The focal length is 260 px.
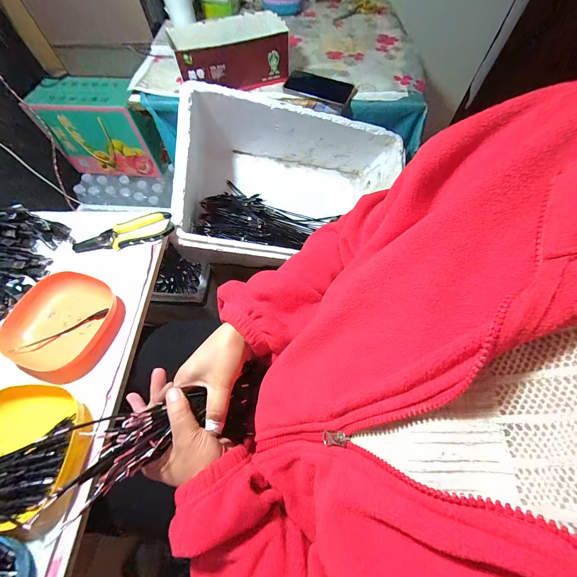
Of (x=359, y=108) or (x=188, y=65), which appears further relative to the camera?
(x=359, y=108)

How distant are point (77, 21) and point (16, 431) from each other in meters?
0.969

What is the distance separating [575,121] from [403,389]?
0.636 feet

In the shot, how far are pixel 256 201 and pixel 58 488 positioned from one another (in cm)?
62.3

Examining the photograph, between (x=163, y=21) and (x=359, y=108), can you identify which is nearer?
(x=359, y=108)

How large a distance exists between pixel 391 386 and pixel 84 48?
113.2cm

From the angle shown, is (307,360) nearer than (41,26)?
Yes

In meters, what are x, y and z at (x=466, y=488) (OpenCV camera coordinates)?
(0.101, 0.113, 0.147)

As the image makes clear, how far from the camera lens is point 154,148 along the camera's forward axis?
0.836 meters

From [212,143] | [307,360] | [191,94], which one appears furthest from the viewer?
[212,143]

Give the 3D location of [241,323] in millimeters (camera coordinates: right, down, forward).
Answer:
(-53, 39, 290)

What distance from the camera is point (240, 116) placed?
58.8 cm

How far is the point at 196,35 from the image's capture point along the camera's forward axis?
663 mm

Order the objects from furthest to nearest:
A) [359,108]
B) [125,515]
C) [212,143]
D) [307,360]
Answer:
1. [212,143]
2. [359,108]
3. [125,515]
4. [307,360]

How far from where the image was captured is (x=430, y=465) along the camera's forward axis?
6.17 inches

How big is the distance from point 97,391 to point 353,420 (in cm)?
34.5

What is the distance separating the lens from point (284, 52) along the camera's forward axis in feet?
1.892

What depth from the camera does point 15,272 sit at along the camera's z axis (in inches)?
16.50

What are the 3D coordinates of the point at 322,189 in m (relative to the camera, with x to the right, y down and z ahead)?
(0.104, -0.305, 0.795)

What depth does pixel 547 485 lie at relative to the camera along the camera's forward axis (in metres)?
0.122

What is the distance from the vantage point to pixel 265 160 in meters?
0.744

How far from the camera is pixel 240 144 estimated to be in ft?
2.261

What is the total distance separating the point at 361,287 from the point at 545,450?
0.138 m
